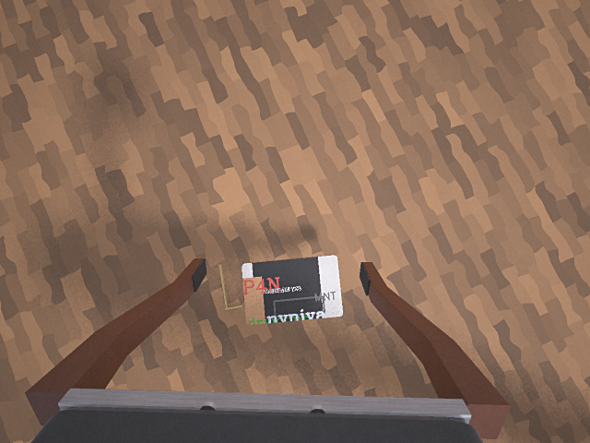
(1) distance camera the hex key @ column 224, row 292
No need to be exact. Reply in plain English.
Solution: From the viewpoint of this photo, the hex key @ column 224, row 292 is 243 mm away.
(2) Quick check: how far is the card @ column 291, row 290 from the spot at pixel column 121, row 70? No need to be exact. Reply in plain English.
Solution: The distance from the card @ column 291, row 290 to the spot at pixel column 121, row 70 is 261 mm.
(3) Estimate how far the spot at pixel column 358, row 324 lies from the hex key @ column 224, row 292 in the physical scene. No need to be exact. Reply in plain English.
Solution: The estimated distance from the spot at pixel column 358, row 324 to the hex key @ column 224, row 292 is 122 mm.
